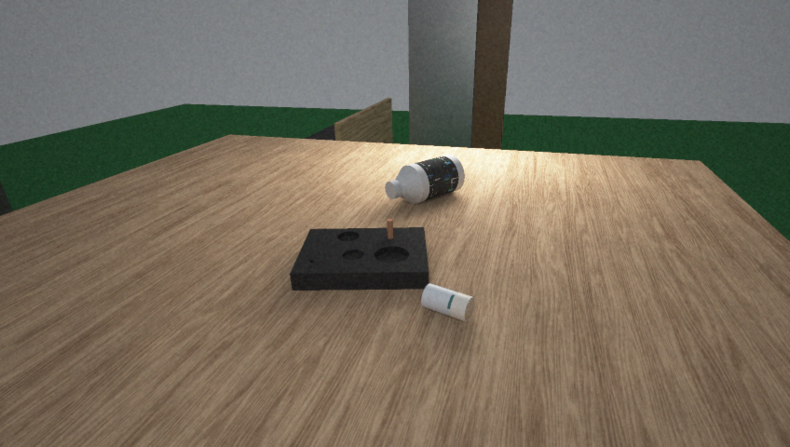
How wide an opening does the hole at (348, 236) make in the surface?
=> approx. 3.0 cm
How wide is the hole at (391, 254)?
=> approx. 4.3 cm
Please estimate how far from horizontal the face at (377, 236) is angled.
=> approx. 0 deg
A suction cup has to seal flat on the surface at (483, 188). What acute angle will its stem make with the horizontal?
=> approx. 90 deg
